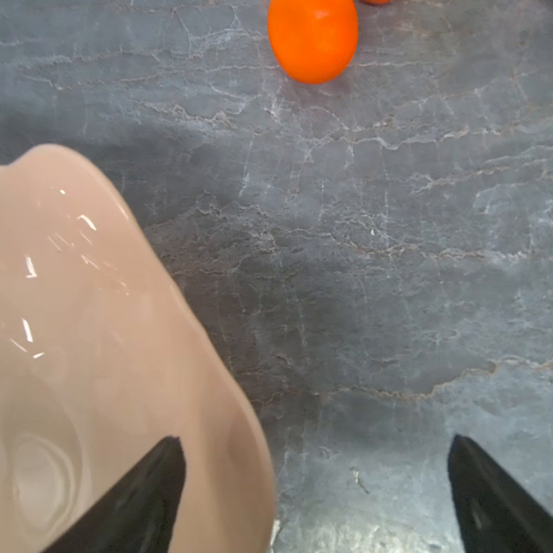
gripper approach offset of the fruit bowl at <25, 357> - 2.2 in
L/R offset from the jaws to the fruit bowl at <25, 357> - 5.0 in left
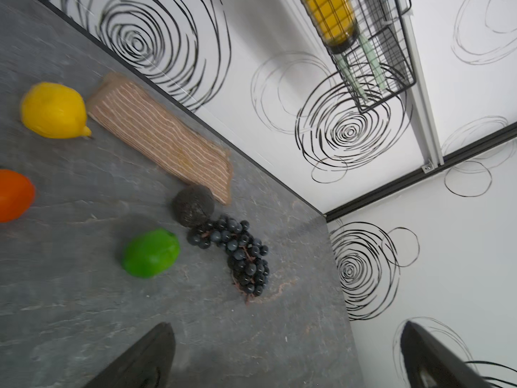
gripper approach offset of the yellow lemon at <53, 105> - 7.9 in
L/R offset from the jaws to the yellow lemon at <53, 105> - 9.4 in left
